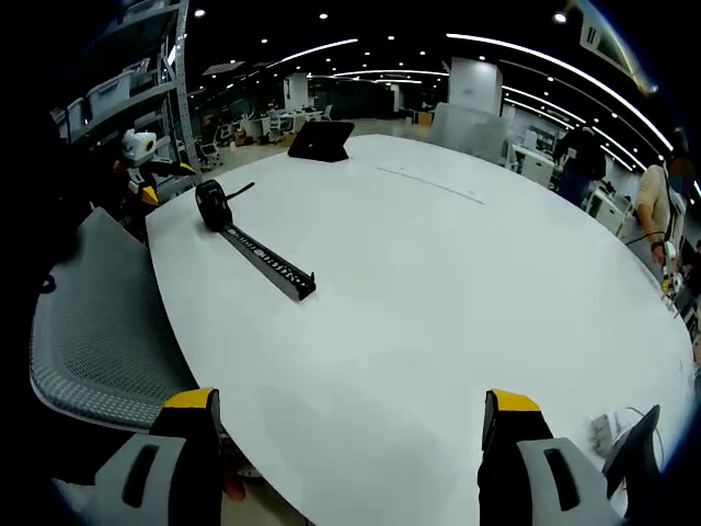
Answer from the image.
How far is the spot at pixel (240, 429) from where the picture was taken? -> approx. 0.142m
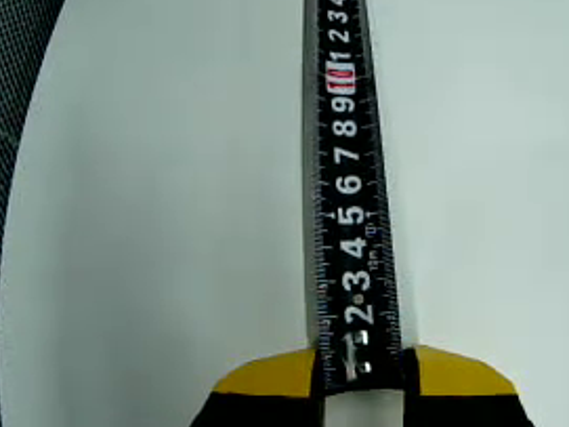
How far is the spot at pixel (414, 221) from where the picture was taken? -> approx. 0.142m
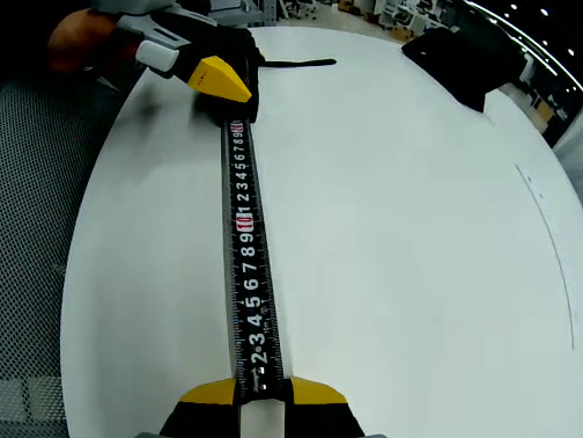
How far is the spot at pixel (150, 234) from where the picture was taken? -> approx. 0.151m
